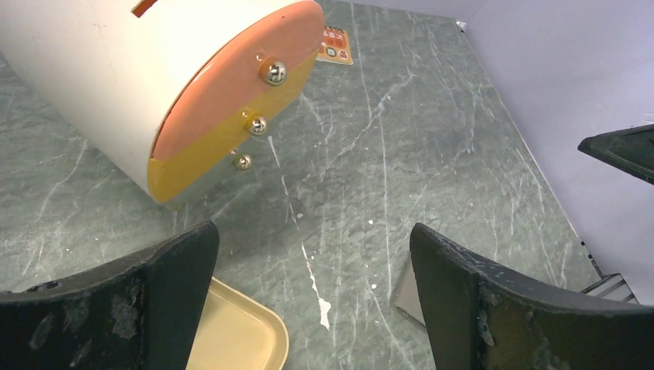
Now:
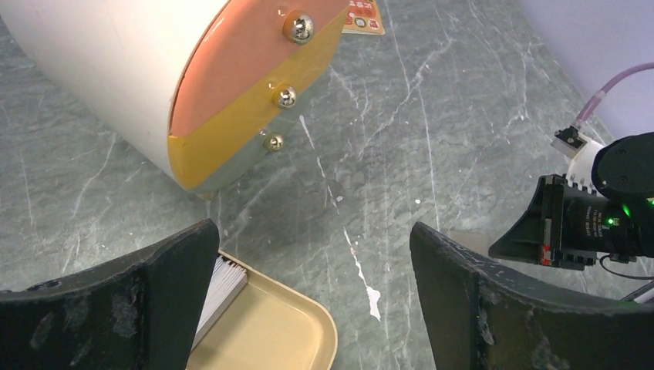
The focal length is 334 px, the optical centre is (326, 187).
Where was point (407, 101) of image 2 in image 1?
[368, 128]
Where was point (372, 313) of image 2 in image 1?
[322, 322]
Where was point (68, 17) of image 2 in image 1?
[64, 46]
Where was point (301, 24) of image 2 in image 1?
[276, 69]
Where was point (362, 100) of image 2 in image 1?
[327, 125]
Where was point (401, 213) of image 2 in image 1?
[355, 232]
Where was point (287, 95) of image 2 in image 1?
[258, 123]
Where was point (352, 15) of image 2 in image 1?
[323, 44]
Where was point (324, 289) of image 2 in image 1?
[279, 299]
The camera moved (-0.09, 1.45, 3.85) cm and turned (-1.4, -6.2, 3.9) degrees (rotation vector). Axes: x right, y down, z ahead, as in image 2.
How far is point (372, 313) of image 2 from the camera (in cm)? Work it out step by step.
Same point in image 1: (322, 322)
Lens distortion: small
Without the rotation = (322, 322) rotated by (1.4, 6.2, -3.9) degrees = (367, 312)
Parallax in x = 367 - 372 = -5 px, too small to triangulate
Depth: about 37.8 cm
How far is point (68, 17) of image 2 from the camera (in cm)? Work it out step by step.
Same point in image 1: (64, 46)
Lens distortion: small
Without the rotation = (64, 46) rotated by (1.4, 6.2, -3.9) degrees = (108, 63)
Parallax in y = 63 - 17 = 46 px
Pixels from centre = 63 - 187 = -124 px
Depth = (focal length * move down - pixels from centre * move ahead) / parallax = (334 * 1.45 - (-124) * 3.85) / 46 = (484.3 - (-477.4)) / 46 = 961.7 / 46 = 20.9 cm
